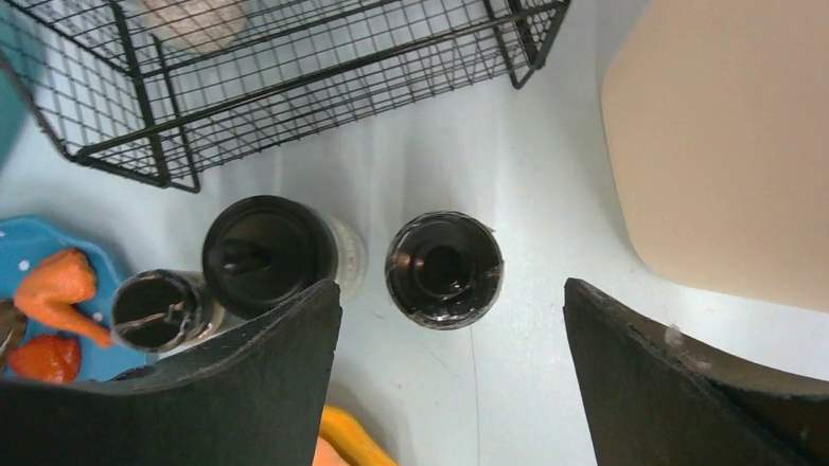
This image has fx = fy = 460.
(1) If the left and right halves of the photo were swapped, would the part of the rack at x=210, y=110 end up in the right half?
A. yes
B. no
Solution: A
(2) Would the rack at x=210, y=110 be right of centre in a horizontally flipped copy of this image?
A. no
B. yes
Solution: B
